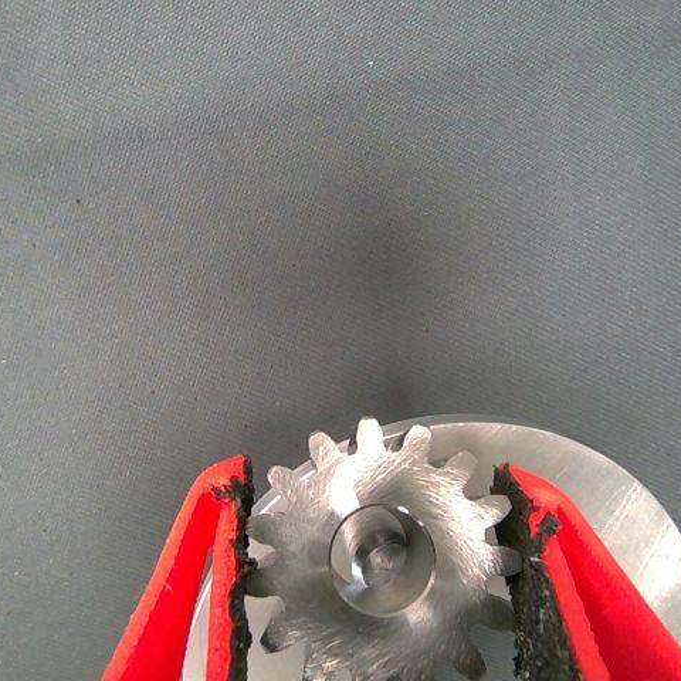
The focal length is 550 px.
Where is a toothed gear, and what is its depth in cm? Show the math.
Location: (402, 644)
Endpoints: (274, 549), (510, 549)
Apparent span = 510 - 274 = 236 px
Physical span: about 3.4 cm
Depth = focal length * physical span / apparent span = 550 * 3.4 / 236 = 7.9 cm
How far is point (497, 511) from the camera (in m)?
0.081
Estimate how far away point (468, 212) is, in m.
0.125
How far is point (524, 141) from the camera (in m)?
0.123
